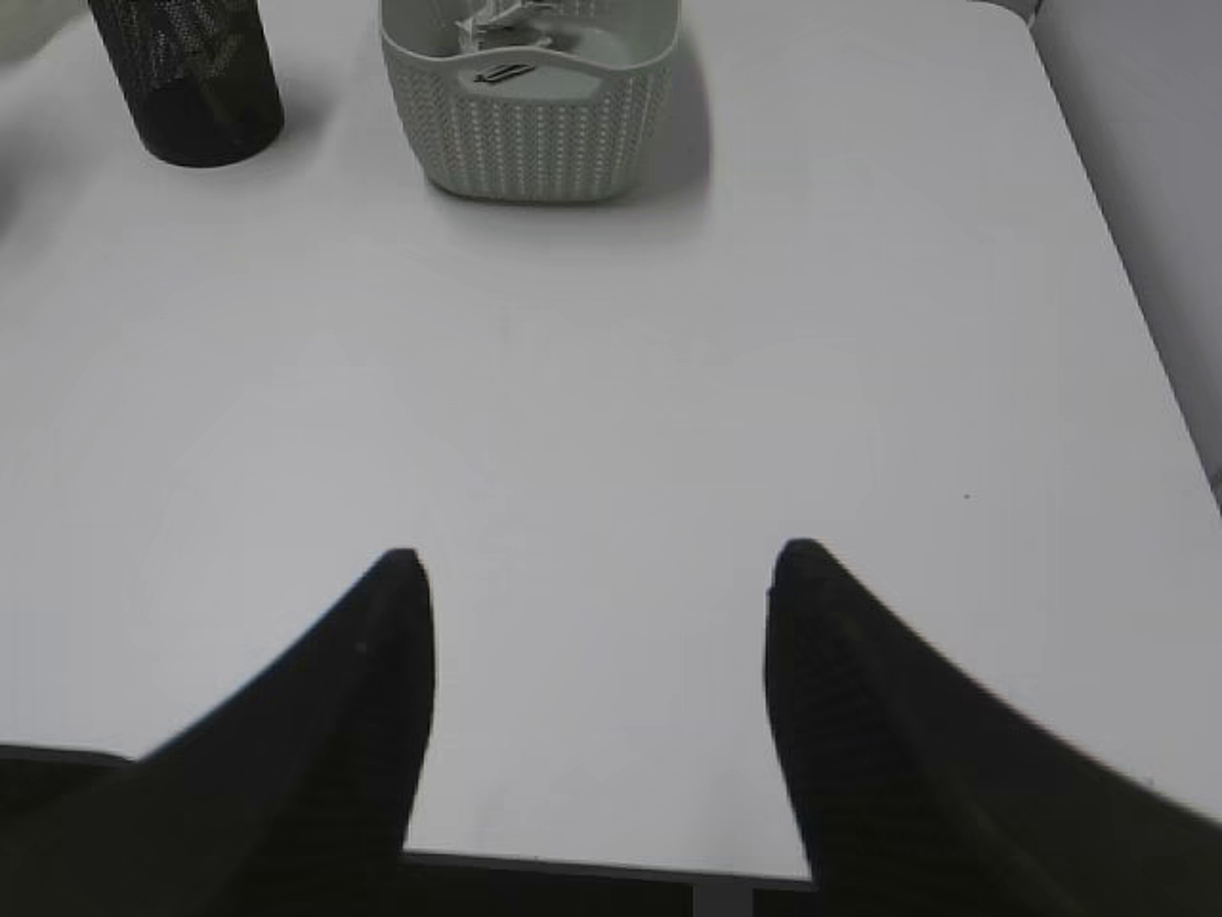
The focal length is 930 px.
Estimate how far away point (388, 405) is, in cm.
41.3
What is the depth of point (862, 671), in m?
0.087
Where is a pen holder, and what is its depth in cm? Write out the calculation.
Pixel: (193, 65)
Edges: (123, 91), (268, 54)
Size in the image = sqrt((268 - 123)^2 + (91 - 54)^2) = 150 px
Real size: about 7.3 cm
Depth = focal length * real size / size in the image = 930 * 7.3 / 150 = 45.3 cm
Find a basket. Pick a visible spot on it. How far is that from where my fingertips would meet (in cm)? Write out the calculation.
Where the fingertips would meet: at (606, 620), depth: about 12.1 cm
Basket: at (548, 125), depth: about 45.1 cm
Forward = object depth - fingertip depth = 45.1 - 12.1 = 33.0 cm
Right of the fingertips: about -3.1 cm
Down from the fingertips: about -16.9 cm
Distance = sqrt(forward^2 + right^2 + down^2) = sqrt(33.0^2 + (-3.1)^2 + (-16.9)^2) = 37.2 cm
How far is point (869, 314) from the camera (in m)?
0.467
